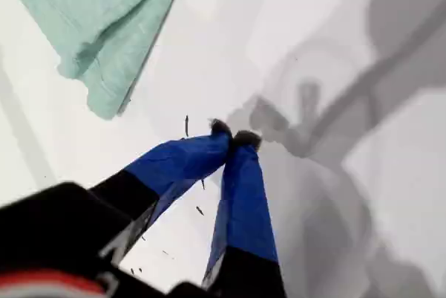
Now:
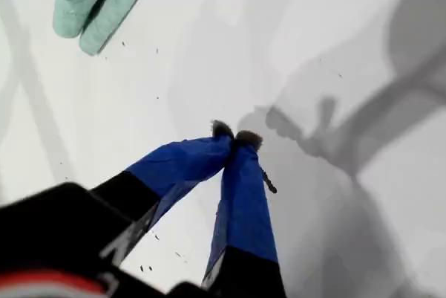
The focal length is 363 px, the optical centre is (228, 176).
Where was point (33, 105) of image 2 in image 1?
[12, 121]
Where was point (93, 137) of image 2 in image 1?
[72, 145]
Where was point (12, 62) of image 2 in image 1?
out of view
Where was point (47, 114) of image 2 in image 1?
[26, 129]
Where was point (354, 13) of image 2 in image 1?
out of view
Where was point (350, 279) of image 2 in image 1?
[328, 250]
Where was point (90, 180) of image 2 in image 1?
hidden
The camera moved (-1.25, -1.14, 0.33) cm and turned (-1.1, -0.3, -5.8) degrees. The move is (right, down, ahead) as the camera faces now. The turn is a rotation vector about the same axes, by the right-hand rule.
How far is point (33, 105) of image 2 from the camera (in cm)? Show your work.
Same point in image 1: (12, 121)
Lens distortion: small
Corrected for the turn = (12, 121) rotated by (1.1, 0.3, 5.8) degrees = (21, 93)
Disparity in x = 21 - 33 = -12 px
Pixels from centre = 21 - 228 = -207 px
Depth = (focal length * move right - pixels from centre * move ahead) / disparity = (363 * (-1.25) - (-207) * 0.33) / (-12) = (-453.75 - (-68.31)) / (-12) = -385.44 / (-12) = 32.1 cm
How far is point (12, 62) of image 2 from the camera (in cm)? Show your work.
Same point in image 1: out of view, so can't triangulate
Estimated depth ≈ 33.5 cm
